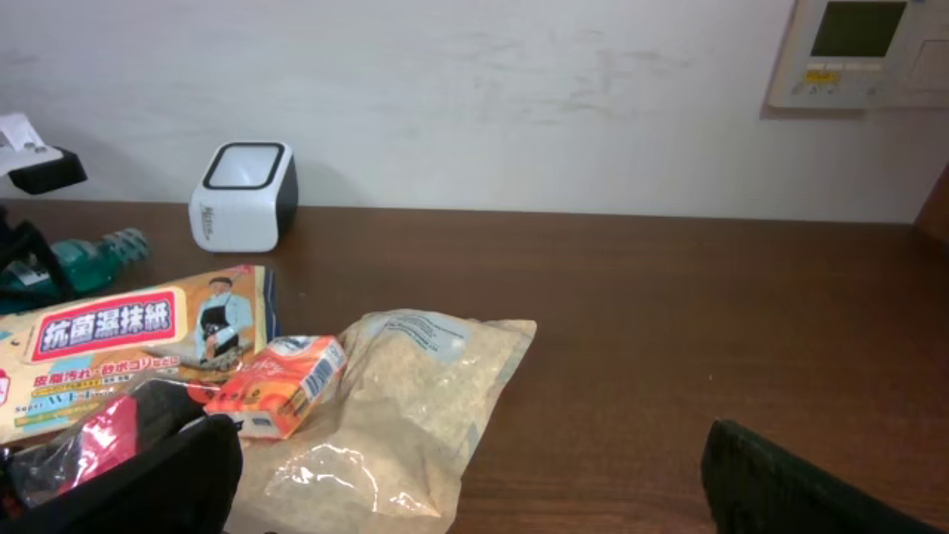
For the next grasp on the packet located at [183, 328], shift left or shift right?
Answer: Left.
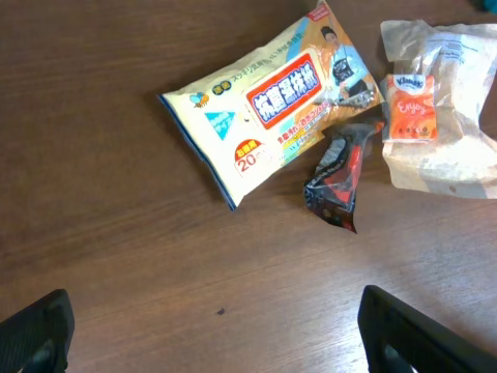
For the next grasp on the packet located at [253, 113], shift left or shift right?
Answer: Right.
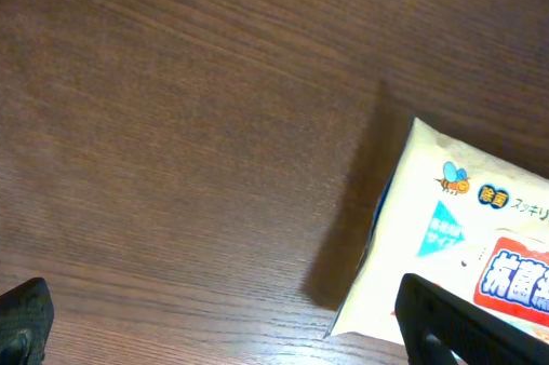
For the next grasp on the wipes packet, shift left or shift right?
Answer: Right.
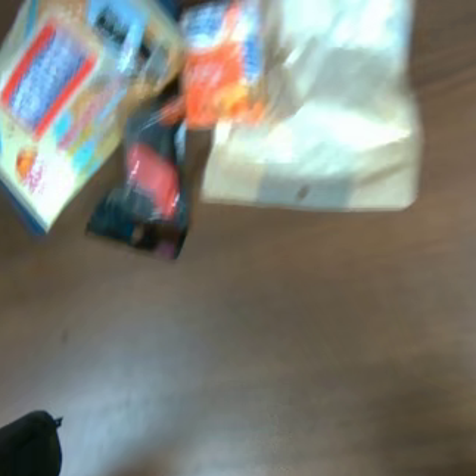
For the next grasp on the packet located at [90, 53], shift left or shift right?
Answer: Left.
